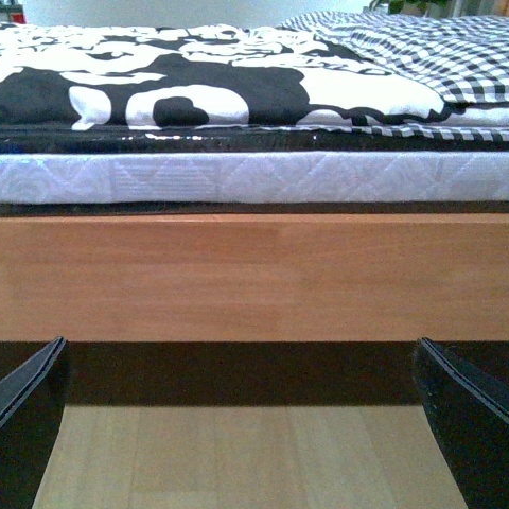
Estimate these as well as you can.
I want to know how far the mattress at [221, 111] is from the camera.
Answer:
It's 443 millimetres away.
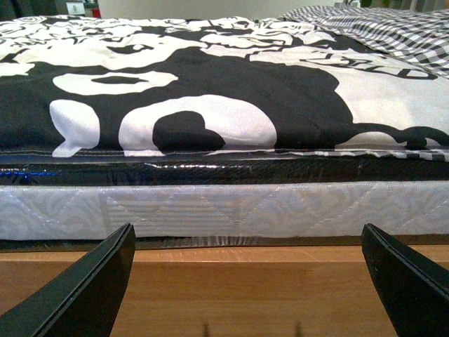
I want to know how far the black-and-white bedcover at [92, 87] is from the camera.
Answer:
It's 248 millimetres away.
